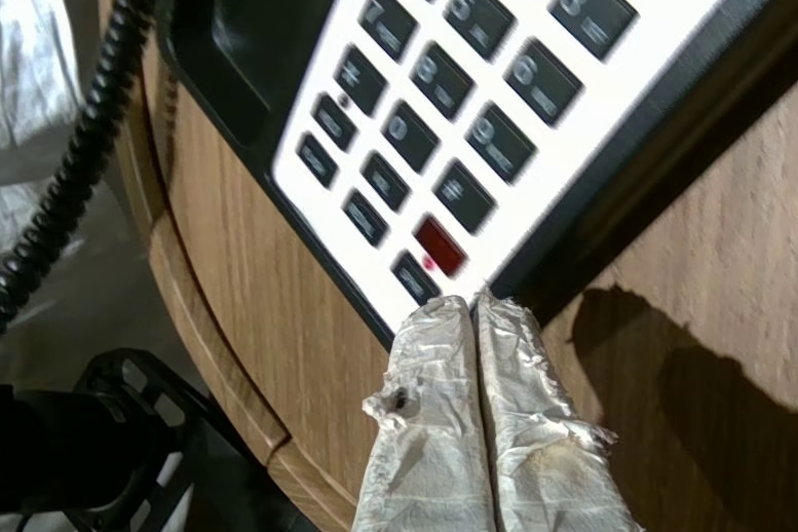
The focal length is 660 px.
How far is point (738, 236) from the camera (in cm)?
15.2
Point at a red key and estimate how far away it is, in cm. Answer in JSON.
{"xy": [439, 245], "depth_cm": 15.6}
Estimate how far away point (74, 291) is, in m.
0.517
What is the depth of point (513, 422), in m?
0.093
